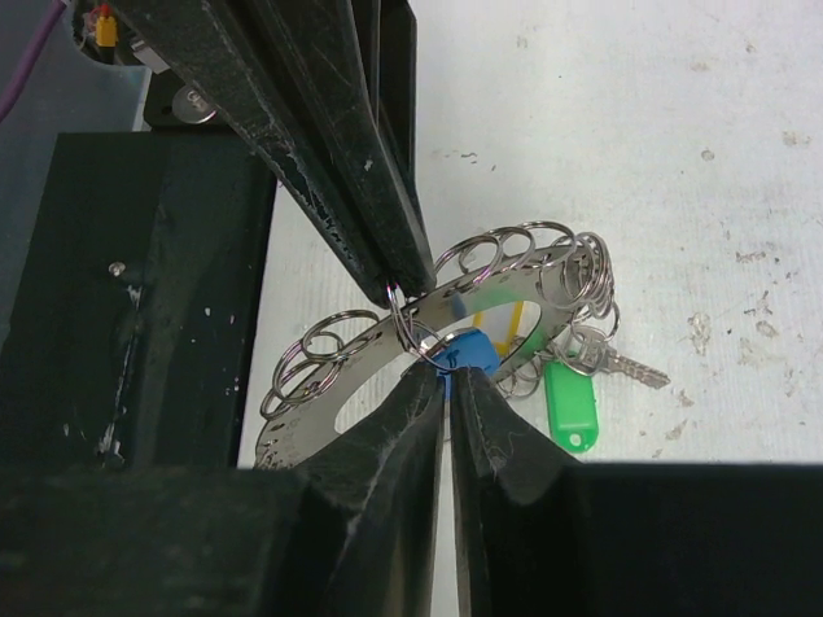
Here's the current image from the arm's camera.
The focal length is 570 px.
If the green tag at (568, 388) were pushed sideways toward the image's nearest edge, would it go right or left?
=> right
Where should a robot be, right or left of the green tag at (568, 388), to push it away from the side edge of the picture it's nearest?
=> right
